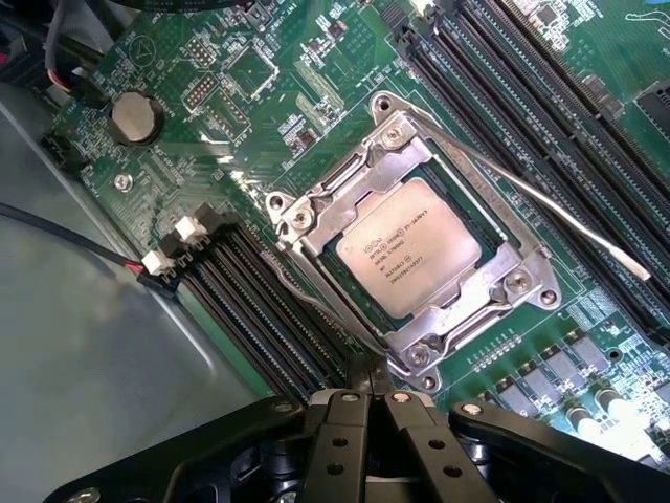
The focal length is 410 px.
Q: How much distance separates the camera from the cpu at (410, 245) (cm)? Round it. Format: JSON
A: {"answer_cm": 15}
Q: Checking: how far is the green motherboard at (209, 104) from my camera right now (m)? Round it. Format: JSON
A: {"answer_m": 0.17}
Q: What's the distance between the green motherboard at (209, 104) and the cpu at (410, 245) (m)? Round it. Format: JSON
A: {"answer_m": 0.10}
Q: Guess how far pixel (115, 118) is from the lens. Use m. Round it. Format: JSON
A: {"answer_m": 0.17}
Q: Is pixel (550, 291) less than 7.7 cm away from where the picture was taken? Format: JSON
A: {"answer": false}
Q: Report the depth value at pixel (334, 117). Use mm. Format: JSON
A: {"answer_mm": 158}
